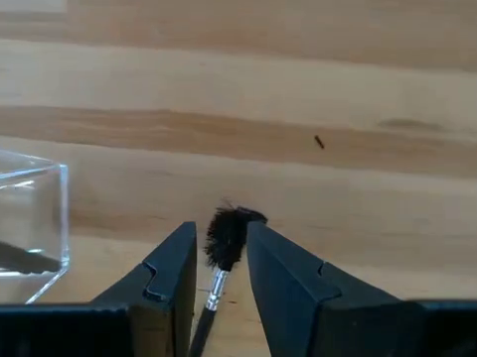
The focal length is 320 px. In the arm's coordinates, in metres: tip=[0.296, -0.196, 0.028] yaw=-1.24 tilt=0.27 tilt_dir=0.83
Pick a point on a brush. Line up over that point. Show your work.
Brush: pixel (226, 238)
Spot straight below the gripper: (230, 211)
Offset right in the image ≈ -0.002 m
Offset up in the image ≈ -0.012 m
Image right, in the arm's axes = (cos(yaw), sin(yaw)) = (cos(-1.24), sin(-1.24)) = (0.325, -0.946)
Image up, in the arm's axes = (-sin(yaw), cos(yaw)) = (0.946, 0.325)
Move = offset right × image right + offset up × image up = -0.002 × (0.325, -0.946) + (-0.012) × (0.946, 0.325) = (-0.012, -0.002) m
New position = tip + move = (0.296, -0.196) + (-0.012, -0.002) = (0.284, -0.198) m
Distance to move = √((-0.012)² + (-0.002)²) = 0.012 m
Lined up before moving (within 0.02 m)? 0.012 < 0.02, so yes
